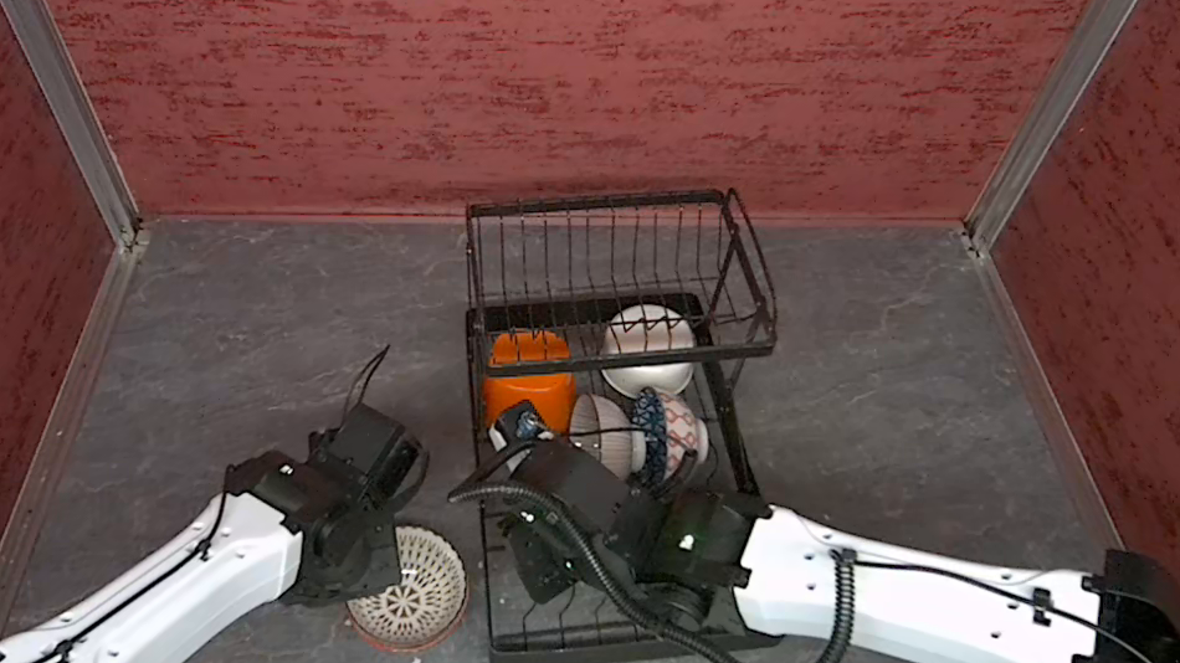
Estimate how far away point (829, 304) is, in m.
1.156
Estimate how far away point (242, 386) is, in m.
1.069
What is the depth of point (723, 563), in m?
0.543
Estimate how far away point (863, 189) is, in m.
1.223
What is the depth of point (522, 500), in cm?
58.8
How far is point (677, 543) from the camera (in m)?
0.557
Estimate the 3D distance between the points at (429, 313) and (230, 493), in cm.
57.2
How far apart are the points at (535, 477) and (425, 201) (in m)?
0.719
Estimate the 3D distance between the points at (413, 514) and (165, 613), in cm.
47.7
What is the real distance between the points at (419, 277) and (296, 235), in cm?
18.9
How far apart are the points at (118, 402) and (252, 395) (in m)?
0.155
